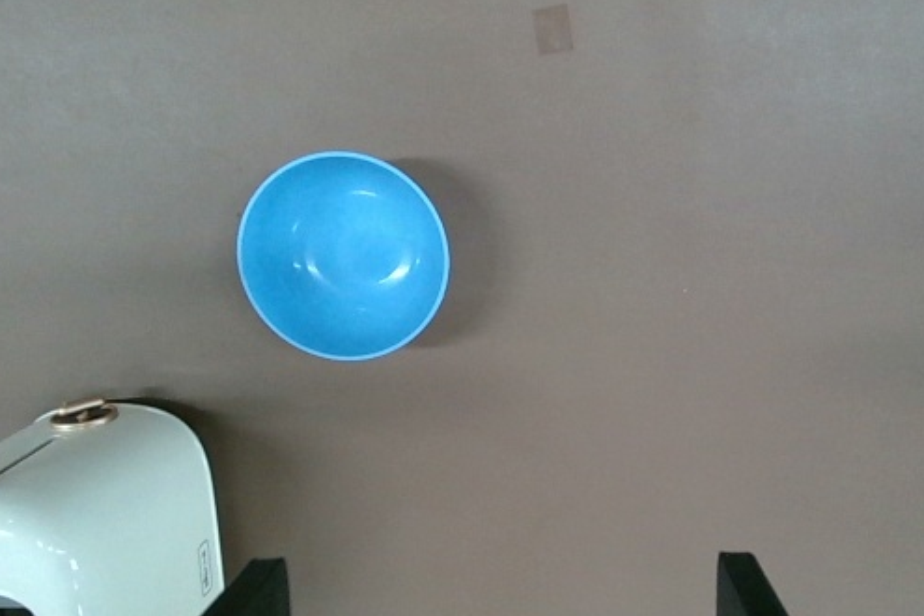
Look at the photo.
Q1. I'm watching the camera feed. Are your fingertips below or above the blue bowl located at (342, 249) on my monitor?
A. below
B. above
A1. A. below

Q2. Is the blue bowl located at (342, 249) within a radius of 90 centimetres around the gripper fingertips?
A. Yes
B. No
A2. A. Yes

